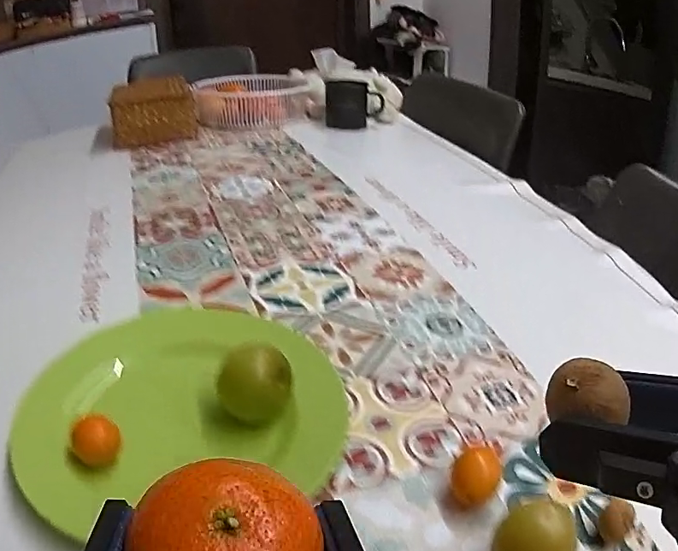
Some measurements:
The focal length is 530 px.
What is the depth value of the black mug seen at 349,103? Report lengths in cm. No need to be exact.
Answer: The depth is 99 cm.
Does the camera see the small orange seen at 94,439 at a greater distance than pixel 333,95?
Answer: No.
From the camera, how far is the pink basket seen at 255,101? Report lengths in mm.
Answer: I'd estimate 991 mm.
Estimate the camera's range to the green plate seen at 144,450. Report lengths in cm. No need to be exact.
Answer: Approximately 29 cm.
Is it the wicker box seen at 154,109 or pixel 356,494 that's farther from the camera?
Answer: The wicker box seen at 154,109, I'd say.
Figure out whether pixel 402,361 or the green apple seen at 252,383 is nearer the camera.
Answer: I'd say the green apple seen at 252,383.
